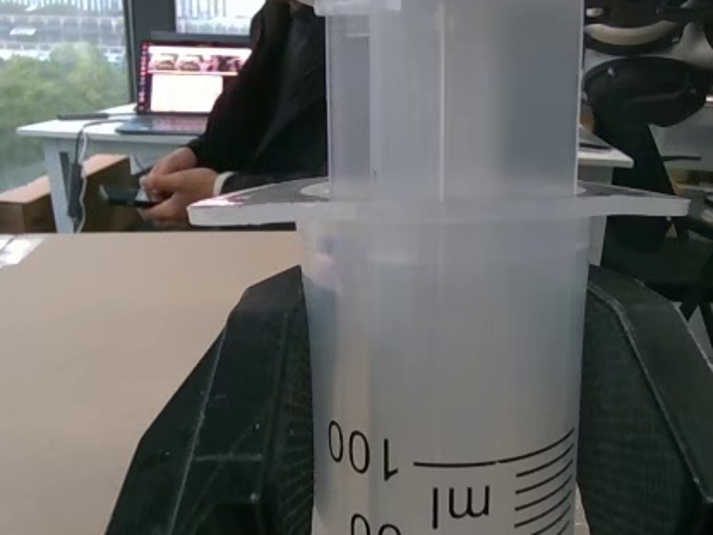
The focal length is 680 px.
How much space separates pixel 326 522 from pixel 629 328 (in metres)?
0.045

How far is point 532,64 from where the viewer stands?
0.074m

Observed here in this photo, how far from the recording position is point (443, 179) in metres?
0.075

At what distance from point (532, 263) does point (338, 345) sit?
0.025m

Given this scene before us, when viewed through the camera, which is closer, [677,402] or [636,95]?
[677,402]

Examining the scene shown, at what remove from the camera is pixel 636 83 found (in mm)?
326

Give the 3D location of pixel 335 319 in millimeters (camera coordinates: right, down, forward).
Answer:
(-3, 6, 82)

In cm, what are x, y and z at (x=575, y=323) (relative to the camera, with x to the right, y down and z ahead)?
(2.6, 0.7, 8.1)

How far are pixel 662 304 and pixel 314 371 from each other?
4.3 centimetres

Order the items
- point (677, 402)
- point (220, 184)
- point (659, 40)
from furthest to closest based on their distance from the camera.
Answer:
point (220, 184)
point (659, 40)
point (677, 402)

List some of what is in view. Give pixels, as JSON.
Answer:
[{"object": "large clear plastic syringe", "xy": [443, 347]}]

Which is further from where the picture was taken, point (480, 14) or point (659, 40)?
point (659, 40)

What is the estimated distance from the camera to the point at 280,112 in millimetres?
979

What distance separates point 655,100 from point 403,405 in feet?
1.013

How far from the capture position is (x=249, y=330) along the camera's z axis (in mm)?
80

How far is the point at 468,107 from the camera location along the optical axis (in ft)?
0.242

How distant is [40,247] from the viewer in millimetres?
562

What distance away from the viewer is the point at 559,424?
81 mm
